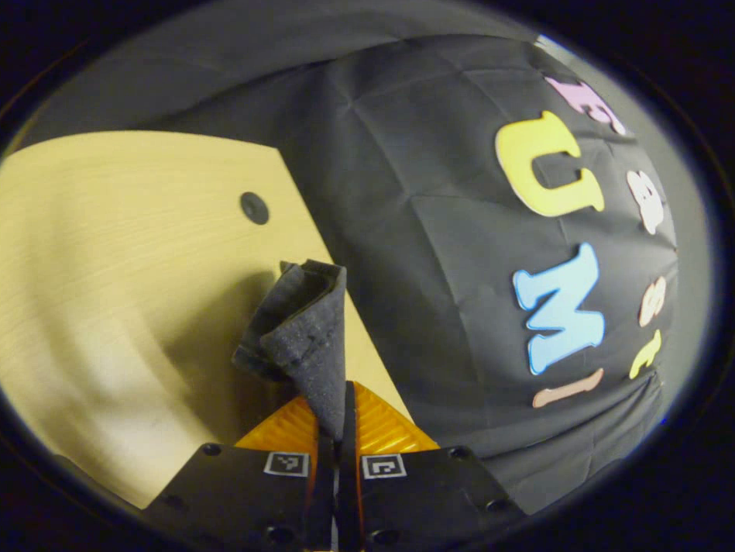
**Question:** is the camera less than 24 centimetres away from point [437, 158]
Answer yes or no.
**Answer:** No.

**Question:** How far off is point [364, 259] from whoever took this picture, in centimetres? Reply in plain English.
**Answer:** The range from the camera to point [364, 259] is 56.5 centimetres.

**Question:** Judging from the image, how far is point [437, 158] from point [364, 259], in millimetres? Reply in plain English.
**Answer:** Point [364, 259] lies at a distance from point [437, 158] of about 305 millimetres.

